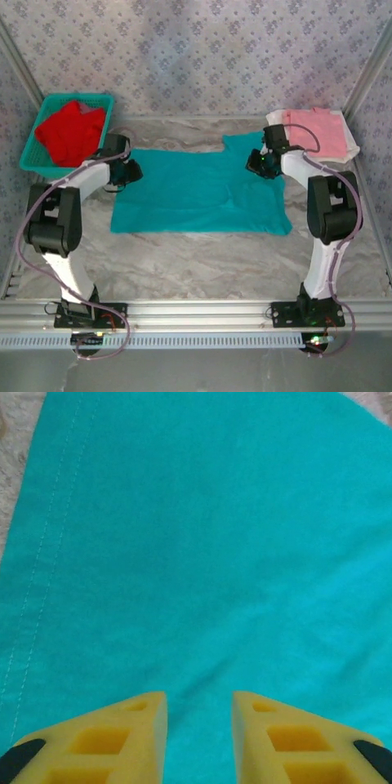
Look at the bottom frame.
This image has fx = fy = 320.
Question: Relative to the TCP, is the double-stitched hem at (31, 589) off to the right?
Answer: no

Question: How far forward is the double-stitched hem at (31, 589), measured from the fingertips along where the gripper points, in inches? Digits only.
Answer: 1.6

